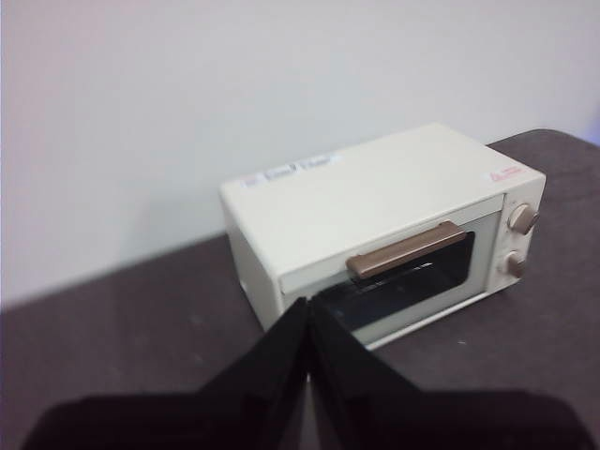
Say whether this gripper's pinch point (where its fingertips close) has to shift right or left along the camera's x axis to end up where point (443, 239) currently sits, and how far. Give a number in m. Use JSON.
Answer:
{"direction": "right", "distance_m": 0.148}

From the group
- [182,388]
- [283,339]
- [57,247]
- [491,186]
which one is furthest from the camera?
[57,247]

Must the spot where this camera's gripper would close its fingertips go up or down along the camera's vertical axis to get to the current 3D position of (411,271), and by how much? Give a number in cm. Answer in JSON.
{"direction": "down", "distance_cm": 2.5}

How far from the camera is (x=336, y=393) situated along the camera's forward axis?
8.0 centimetres

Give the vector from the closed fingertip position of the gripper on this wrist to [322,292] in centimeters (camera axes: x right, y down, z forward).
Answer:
(1.6, 4.3, 33.6)

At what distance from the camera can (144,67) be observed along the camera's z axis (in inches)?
24.54

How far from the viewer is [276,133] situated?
2.520 ft

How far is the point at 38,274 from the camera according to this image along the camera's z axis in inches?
28.07

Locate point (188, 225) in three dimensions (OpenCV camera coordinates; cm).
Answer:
(-21.9, -0.1, 78.8)

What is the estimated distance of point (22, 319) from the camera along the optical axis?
2.249ft

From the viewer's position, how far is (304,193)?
0.54 m

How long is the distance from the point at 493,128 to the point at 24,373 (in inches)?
40.49

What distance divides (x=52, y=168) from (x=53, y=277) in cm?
20.0

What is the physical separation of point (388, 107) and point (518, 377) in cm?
53.7

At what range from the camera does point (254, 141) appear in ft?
2.48

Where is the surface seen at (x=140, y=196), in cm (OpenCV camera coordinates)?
(-28.2, -5.0, 72.0)

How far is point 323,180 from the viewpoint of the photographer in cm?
55.7

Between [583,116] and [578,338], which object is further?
[583,116]

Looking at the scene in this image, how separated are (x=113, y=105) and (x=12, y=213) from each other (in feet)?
0.74

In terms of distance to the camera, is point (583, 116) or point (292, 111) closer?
point (292, 111)

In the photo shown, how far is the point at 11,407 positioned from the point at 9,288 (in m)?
0.23

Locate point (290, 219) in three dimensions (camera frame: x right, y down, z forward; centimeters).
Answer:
(-2.0, -0.7, 49.1)

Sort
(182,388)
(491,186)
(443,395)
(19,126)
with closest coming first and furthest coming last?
1. (443,395)
2. (491,186)
3. (182,388)
4. (19,126)

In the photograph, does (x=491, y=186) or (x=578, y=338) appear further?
(x=578, y=338)

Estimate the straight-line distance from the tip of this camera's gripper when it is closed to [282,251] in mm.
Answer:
322

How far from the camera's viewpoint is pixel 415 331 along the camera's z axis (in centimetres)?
60.2

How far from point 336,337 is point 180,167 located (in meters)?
0.67
